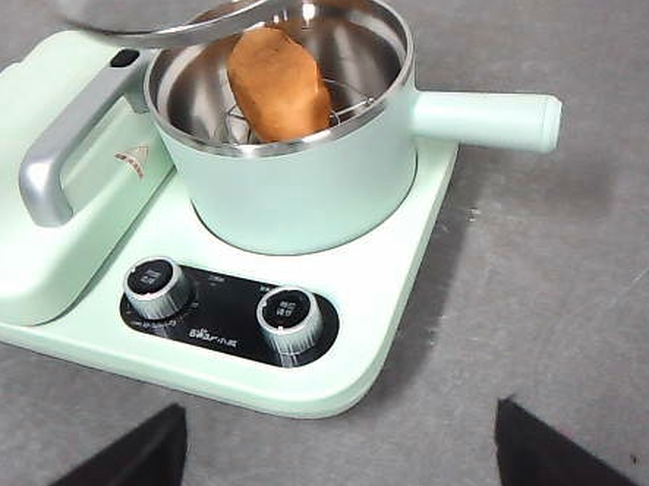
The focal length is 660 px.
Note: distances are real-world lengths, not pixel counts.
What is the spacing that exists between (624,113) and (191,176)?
13.58 inches

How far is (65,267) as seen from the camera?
0.39 meters

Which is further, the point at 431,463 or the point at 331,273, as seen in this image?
the point at 331,273

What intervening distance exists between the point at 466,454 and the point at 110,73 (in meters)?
0.32

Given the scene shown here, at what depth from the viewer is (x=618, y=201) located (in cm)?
46.0

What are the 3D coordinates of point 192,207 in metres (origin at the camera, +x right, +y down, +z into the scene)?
(-0.088, -0.024, 0.442)

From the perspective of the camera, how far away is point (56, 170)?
0.39 metres

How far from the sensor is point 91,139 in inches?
16.88

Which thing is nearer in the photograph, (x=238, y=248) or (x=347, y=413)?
(x=347, y=413)

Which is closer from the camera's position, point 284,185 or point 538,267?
point 284,185

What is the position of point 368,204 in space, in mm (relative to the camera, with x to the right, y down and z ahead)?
(26, -23, 388)

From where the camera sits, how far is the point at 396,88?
1.167 feet

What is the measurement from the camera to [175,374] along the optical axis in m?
0.36

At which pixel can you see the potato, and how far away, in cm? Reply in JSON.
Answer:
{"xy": [277, 81], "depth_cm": 38.4}

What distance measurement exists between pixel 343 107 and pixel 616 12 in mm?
326

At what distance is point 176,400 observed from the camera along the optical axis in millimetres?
409

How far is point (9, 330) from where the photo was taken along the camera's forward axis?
0.40 metres

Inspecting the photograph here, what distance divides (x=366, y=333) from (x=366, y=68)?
17.1 cm
